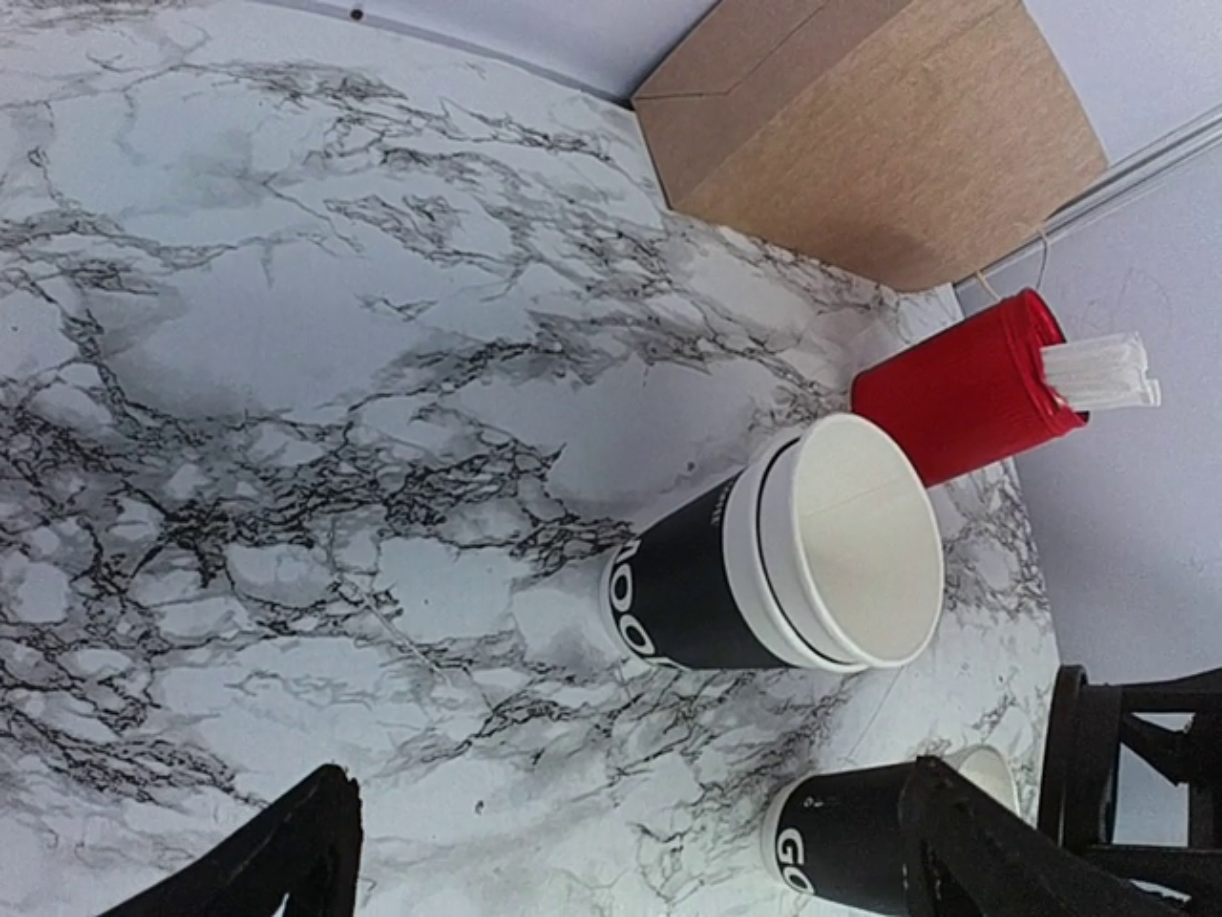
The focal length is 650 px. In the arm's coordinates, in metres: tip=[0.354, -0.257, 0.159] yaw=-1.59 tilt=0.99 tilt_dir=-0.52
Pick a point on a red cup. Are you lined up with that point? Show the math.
Red cup: at (965, 400)
Spot straight below the gripper: (386, 752)
Error right in the picture ≈ 0.321 m
Error up in the picture ≈ 0.202 m
Picture right, in the arm's axes = (cos(yaw), sin(yaw)) = (cos(-1.59), sin(-1.59)) = (-0.019, -1.000)
Picture up, in the arm's axes = (-sin(yaw), cos(yaw)) = (1.000, -0.019)
Move = error right × picture right + error up × picture up = 0.321 × (-0.019, -1.000) + 0.202 × (1.000, -0.019) = (0.196, -0.325) m
New position = tip + move = (0.354, -0.257) + (0.196, -0.325) = (0.550, -0.582) m
Length of the move = √(0.196² + (-0.325)²) = 0.380 m
Lined up (within 0.02 m)? 0.380 ≥ 0.02, so no
